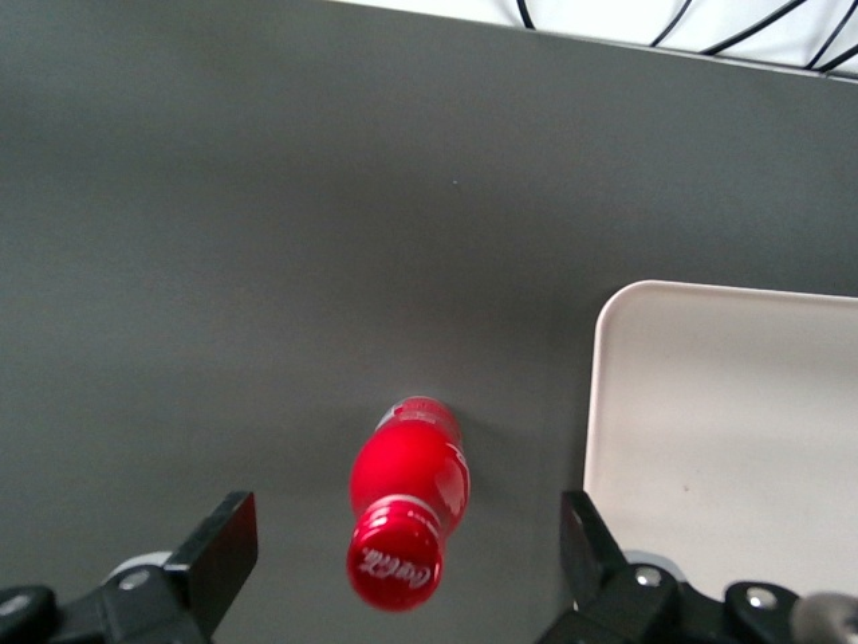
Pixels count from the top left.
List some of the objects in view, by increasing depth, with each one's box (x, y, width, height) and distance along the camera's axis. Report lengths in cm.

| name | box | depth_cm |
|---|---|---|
| red bottle | [347, 397, 122, 213] | 17.4 |
| white plastic tray | [585, 282, 273, 316] | 33.1 |

